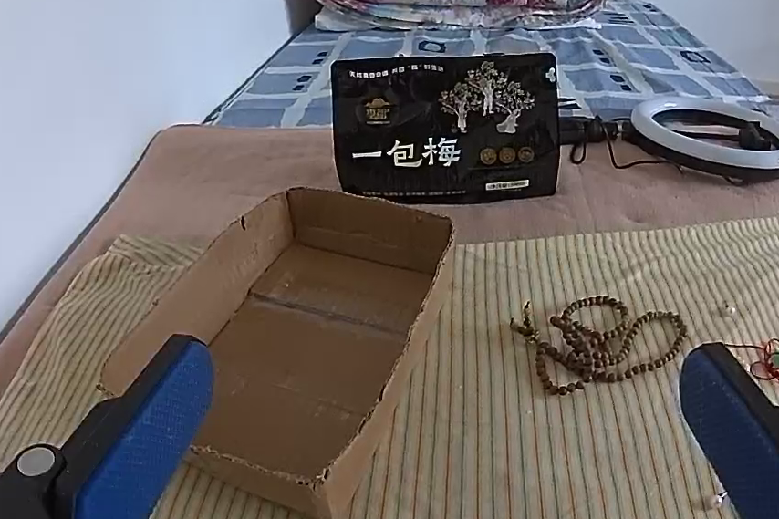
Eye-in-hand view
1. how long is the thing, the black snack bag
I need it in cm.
23.4
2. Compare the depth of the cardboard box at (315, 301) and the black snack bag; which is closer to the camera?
cardboard box
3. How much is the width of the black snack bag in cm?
15.2
